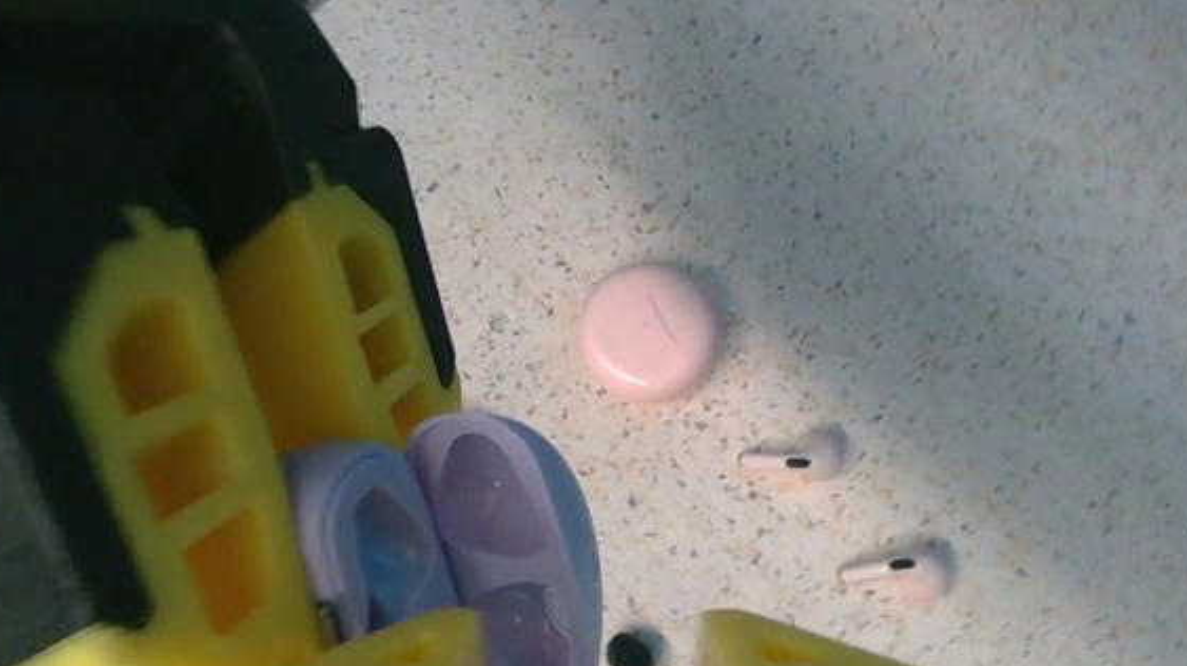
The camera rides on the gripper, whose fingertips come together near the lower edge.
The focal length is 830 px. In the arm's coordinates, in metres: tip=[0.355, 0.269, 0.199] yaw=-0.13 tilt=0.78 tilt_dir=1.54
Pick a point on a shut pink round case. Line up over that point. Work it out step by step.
Shut pink round case: at (648, 331)
Spot straight below the gripper: (603, 643)
Error right in the image ~ 0.005 m
Error up in the image ~ 0.094 m
Image right, in the arm's axes = (cos(yaw), sin(yaw)) = (cos(-0.13), sin(-0.13)) = (0.992, -0.130)
Image up, in the arm's axes = (-sin(yaw), cos(yaw)) = (0.130, 0.992)
Move = error right * image right + error up * image up = 0.005 * (0.992, -0.130) + 0.094 * (0.130, 0.992) = (0.017, 0.093) m
Goal = tip + move = (0.355, 0.269) + (0.017, 0.093) = (0.372, 0.362) m
Length of the move = sqrt(0.017**2 + 0.093**2) = 0.095 m
Lined up already (within 0.02 m)? 0.095 >= 0.02, so no
